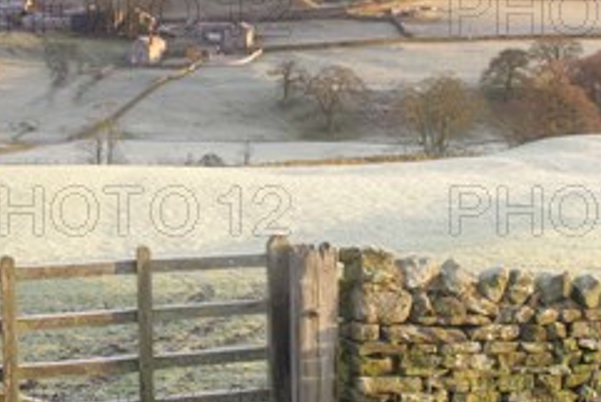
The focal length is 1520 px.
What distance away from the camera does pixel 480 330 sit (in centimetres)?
1212

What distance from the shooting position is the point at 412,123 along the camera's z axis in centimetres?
6206

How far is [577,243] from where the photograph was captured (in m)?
28.0

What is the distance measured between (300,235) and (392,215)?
9.67 ft

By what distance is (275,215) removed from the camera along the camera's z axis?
31.3 metres

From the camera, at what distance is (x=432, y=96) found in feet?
202

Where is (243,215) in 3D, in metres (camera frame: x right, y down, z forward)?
(-1.19, 0.31, 31.63)

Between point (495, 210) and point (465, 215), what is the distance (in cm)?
99

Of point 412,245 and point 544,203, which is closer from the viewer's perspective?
point 412,245

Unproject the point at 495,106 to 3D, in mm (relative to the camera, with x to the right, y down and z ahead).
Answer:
(8588, -4211, 67951)

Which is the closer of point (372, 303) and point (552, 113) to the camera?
point (372, 303)

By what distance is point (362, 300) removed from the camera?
11741 mm

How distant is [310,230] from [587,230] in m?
5.25

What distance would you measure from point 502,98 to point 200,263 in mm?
58004

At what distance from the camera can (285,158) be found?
52.4 metres

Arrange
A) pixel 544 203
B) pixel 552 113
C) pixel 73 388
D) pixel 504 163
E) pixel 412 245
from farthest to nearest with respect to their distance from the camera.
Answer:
pixel 552 113 > pixel 504 163 > pixel 544 203 > pixel 412 245 > pixel 73 388

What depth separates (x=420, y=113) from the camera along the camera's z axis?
60.8m

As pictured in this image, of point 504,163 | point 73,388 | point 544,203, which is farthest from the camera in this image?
point 504,163

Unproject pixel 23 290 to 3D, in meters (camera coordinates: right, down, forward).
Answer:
(-4.07, 1.33, 22.33)

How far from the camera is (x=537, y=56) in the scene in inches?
2967

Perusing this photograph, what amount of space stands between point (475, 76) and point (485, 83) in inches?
144

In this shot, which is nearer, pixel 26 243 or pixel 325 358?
pixel 325 358

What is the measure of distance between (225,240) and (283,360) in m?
17.2
